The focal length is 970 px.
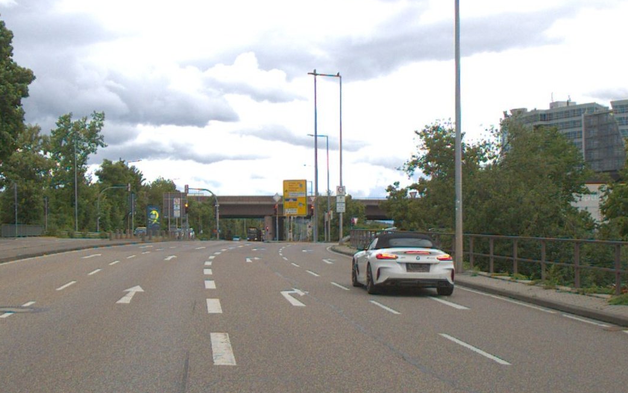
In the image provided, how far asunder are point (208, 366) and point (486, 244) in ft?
69.2

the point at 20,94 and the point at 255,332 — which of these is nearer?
the point at 255,332

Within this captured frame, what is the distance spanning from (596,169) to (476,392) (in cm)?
6392

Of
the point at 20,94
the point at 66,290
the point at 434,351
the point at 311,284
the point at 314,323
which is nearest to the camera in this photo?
the point at 434,351

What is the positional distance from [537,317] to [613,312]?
1231 mm

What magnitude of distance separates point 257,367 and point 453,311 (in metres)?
7.75

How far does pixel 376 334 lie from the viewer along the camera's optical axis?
13.7 m

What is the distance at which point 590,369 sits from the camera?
10.6 m

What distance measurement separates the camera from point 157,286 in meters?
22.7

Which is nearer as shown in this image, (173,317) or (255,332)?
(255,332)

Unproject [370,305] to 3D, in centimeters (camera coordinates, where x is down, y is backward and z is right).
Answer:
(197, -1862, 109)

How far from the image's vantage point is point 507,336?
13768 millimetres

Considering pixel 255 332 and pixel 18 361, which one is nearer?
pixel 18 361

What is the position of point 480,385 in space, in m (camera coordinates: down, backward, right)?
(1.74, -9.44, 1.60)

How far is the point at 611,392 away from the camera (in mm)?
9240

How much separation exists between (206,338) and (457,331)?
3804mm

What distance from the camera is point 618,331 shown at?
1499 cm

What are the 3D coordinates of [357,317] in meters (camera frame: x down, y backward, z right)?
(1.89, -15.99, 0.72)

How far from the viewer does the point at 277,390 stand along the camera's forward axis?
891 centimetres

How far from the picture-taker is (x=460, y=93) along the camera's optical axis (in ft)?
91.1

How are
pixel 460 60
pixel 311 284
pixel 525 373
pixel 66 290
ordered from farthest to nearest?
1. pixel 460 60
2. pixel 311 284
3. pixel 66 290
4. pixel 525 373

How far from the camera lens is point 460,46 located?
1099 inches

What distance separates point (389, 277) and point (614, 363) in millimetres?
9385
